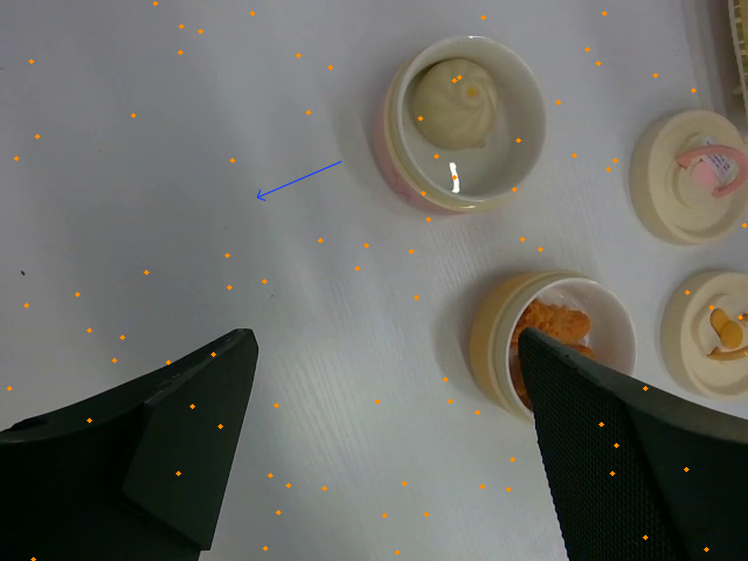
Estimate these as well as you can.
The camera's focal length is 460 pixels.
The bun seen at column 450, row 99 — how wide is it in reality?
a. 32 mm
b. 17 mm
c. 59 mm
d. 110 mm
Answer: c. 59 mm
